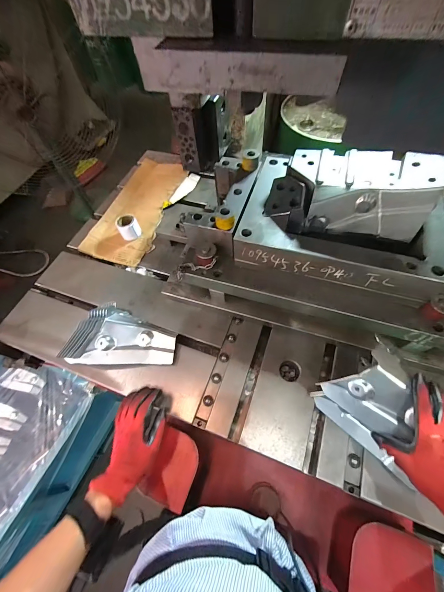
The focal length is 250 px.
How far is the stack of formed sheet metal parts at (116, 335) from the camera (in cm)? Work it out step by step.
Opposite edges: (62, 348), (174, 357)
Real size: about 27.0 cm
Size in the image = sqrt((174 - 62)^2 + (357 - 348)^2) = 112 px
Depth = focal length * real size / size in the image = 250 * 27.0 / 112 = 60.3 cm
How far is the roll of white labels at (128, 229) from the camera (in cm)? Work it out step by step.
Opposite edges: (122, 215), (135, 240)
Real size: about 8.5 cm
Size in the image = sqrt((135 - 122)^2 + (240 - 215)^2) = 28 px
Depth = focal length * real size / size in the image = 250 * 8.5 / 28 = 75.9 cm
